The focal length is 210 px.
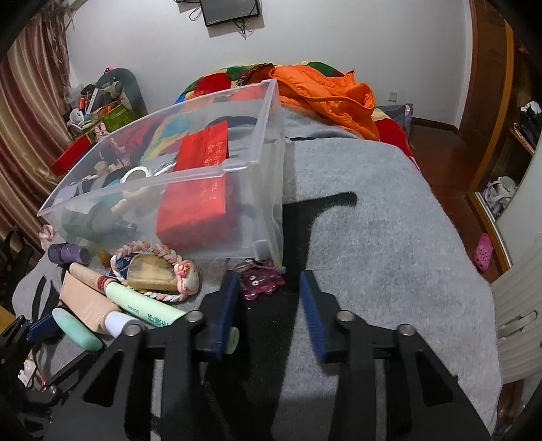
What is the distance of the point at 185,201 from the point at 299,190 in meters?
0.096

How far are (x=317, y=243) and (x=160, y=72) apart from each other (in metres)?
1.946

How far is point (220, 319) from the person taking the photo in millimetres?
78

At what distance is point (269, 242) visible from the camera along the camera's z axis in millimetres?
115

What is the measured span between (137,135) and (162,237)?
0.629ft

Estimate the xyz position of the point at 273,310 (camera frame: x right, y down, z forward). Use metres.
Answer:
(0.004, 0.048, 0.112)

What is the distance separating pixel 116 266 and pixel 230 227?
0.328 ft

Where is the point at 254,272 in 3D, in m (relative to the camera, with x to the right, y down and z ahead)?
(-0.008, 0.029, 0.127)

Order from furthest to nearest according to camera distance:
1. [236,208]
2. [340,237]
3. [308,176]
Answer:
[308,176] → [340,237] → [236,208]

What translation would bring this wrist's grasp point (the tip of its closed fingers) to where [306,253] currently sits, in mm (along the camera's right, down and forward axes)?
(24, -18, 1)

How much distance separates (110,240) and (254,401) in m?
0.158

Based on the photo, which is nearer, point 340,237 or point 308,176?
point 340,237

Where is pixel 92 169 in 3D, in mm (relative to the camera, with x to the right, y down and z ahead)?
(-236, -75, 202)

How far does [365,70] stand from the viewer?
1204mm

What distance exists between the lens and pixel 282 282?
121 millimetres

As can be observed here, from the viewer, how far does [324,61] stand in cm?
120.9

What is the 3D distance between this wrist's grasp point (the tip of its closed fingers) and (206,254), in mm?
46

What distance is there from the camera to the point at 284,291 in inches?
4.68

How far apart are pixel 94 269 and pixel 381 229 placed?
0.252 meters

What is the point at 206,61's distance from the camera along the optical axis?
4.037 ft

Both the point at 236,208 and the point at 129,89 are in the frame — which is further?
the point at 129,89

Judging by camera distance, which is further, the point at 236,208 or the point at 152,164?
the point at 152,164

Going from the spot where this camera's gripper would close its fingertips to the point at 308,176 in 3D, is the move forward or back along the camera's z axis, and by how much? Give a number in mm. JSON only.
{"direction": "forward", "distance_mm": 43}

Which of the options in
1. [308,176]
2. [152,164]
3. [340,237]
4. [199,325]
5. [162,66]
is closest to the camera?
[199,325]

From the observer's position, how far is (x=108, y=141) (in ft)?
0.740

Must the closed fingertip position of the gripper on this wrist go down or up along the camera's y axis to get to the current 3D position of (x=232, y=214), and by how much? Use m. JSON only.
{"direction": "up", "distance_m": 0.042}

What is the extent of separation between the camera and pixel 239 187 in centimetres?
8.4
